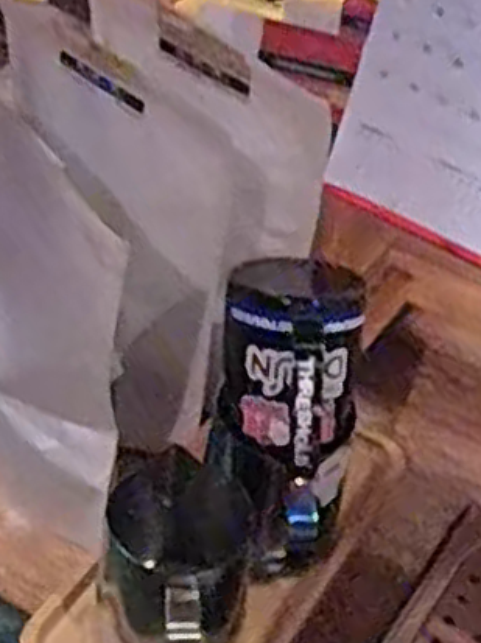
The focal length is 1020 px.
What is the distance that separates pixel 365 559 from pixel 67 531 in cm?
19.6

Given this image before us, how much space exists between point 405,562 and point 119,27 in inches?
15.27

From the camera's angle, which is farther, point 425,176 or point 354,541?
point 354,541

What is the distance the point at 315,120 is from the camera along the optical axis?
0.633 metres

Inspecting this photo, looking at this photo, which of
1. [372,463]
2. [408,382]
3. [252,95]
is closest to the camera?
[252,95]

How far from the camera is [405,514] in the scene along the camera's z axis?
686 mm

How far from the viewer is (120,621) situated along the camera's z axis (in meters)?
0.583

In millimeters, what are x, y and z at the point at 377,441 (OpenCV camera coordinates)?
(97, 85, 716)

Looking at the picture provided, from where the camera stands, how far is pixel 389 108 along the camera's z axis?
1.878 ft

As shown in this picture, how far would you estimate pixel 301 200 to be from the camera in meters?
0.660

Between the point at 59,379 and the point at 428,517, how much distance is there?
283 millimetres

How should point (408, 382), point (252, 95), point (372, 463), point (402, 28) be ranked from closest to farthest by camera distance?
point (402, 28) < point (252, 95) < point (372, 463) < point (408, 382)

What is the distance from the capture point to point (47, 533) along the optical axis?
66.3 cm

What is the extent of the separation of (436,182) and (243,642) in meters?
0.284

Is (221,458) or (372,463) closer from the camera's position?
(221,458)

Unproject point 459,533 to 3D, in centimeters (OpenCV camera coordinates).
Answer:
(14.2, 13.7, 64.9)

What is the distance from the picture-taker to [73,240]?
0.501 meters

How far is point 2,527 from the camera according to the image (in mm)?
670

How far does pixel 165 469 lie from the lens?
559 mm

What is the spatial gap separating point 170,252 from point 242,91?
0.105 metres

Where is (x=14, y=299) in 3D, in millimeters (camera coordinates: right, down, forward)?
(-123, -11, 560)

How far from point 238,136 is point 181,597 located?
0.892 ft
